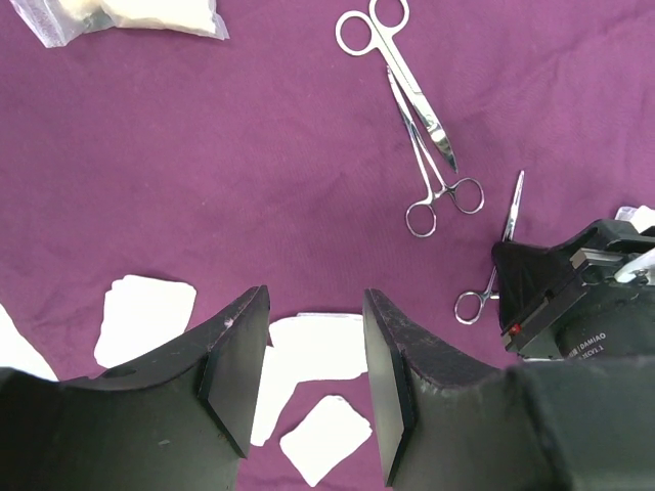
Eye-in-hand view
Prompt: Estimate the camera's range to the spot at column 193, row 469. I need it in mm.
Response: Roughly 72 mm.

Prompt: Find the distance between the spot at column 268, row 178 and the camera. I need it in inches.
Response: 11.2 in from the camera.

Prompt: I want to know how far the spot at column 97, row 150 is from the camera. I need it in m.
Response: The spot at column 97, row 150 sits about 0.265 m away.

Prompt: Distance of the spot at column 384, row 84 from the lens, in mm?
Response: Close to 280 mm.

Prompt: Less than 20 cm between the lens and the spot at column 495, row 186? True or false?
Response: False.

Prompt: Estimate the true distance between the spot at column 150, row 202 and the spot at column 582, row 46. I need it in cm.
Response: roughly 33.1 cm

